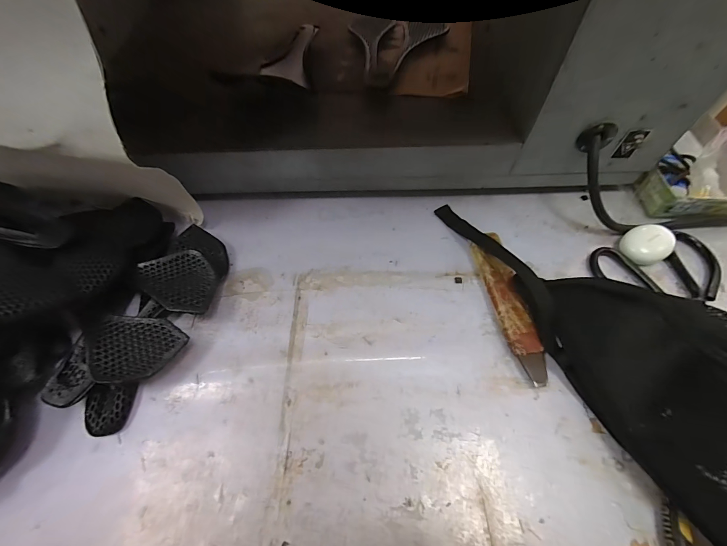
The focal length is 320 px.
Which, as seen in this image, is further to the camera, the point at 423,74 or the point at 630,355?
the point at 423,74

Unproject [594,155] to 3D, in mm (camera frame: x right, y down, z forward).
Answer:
(268, -137, 368)

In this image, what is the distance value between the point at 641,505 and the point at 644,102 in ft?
1.288

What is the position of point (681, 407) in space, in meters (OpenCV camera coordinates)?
(0.266, 0.113, 0.265)

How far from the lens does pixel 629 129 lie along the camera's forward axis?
364mm

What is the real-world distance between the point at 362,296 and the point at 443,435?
169 mm

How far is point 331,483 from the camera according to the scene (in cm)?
28.8

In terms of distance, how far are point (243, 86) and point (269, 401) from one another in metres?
0.412

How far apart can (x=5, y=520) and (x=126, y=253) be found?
0.263m

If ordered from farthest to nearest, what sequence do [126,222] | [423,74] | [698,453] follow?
[423,74] > [126,222] > [698,453]

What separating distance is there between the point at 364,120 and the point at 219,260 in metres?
0.263

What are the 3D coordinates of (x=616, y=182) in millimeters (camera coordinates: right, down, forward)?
(344, -123, 431)

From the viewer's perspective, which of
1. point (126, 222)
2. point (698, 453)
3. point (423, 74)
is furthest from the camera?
point (423, 74)

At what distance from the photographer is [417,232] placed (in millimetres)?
428

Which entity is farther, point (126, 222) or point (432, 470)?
point (126, 222)

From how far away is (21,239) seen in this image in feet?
1.103

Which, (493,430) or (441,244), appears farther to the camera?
(441,244)

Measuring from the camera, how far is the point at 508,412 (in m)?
0.311

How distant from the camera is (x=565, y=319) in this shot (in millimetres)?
329

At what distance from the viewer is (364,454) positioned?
29.8 centimetres

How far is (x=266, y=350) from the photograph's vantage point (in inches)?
13.91

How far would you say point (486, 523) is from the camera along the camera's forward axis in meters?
0.266

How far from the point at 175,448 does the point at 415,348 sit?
0.841ft
